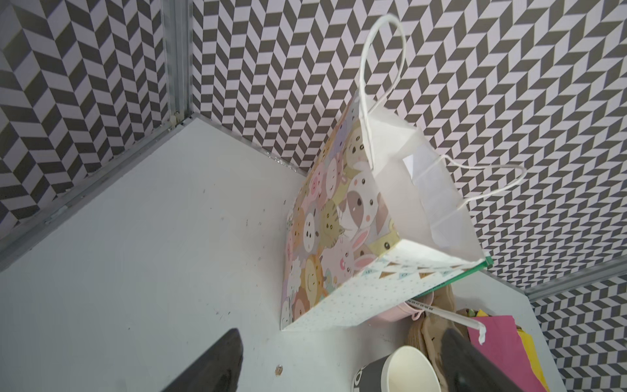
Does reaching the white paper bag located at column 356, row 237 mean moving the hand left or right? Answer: right
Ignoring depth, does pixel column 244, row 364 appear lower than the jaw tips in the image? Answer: yes
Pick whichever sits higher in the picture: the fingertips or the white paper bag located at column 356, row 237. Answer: the white paper bag located at column 356, row 237
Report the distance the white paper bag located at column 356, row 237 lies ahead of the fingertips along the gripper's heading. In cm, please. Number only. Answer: 10.5
